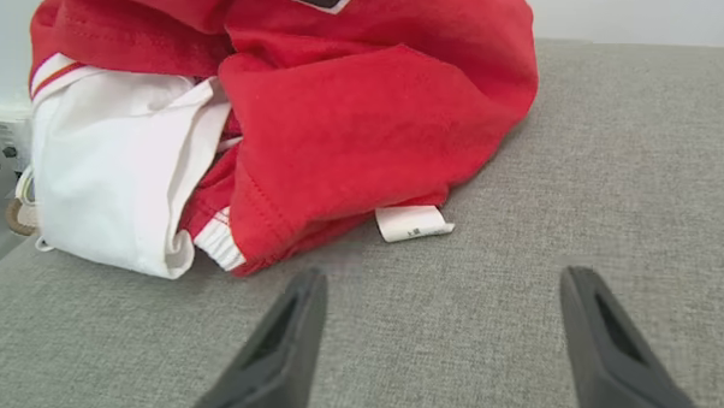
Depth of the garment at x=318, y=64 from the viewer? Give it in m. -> Roughly 0.234 meters.
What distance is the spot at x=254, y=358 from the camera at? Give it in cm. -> Roughly 8.7 centimeters.
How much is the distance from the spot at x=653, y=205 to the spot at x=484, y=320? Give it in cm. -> Roughly 9.1 centimeters.
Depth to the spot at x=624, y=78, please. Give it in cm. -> Roughly 32.6 centimeters.
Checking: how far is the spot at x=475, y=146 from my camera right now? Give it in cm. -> Roughly 25.3 centimeters.
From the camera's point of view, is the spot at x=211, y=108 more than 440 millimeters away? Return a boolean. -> False
